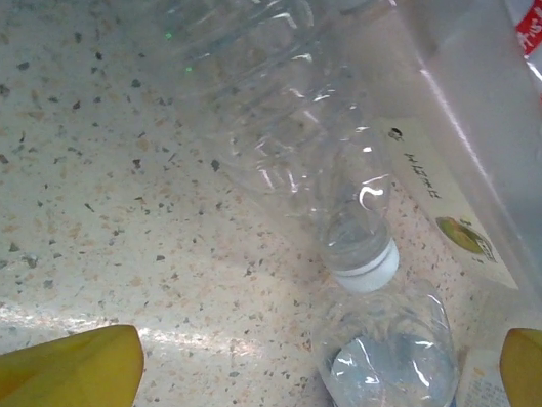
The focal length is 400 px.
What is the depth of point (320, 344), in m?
0.180
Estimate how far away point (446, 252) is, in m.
0.241
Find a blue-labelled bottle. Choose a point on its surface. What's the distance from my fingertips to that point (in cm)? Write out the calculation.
Where the fingertips would meet: pixel (319, 348), depth ≈ 9.3 cm
Blue-labelled bottle: pixel (397, 367), depth ≈ 16.0 cm
Forward = object depth − fingertip depth = 16.0 − 9.3 = 6.7 cm
Right of the fingertips ≈ 3.2 cm
Down from the fingertips ≈ 3.2 cm
Distance = √(forward² + right² + down²) = √(6.7² + 3.2² + 3.2²) = 8.1 cm
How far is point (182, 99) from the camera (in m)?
0.139
